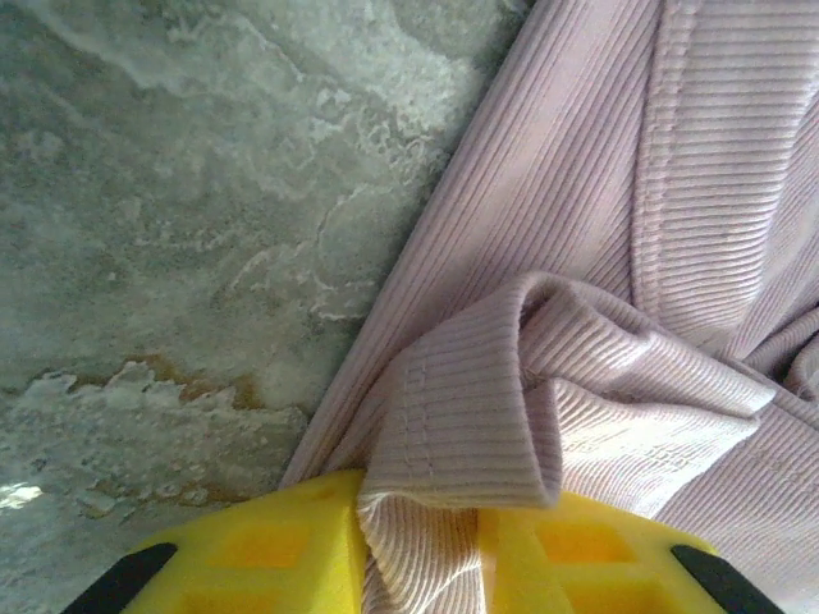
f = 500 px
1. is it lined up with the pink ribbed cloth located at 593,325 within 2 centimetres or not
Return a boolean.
false
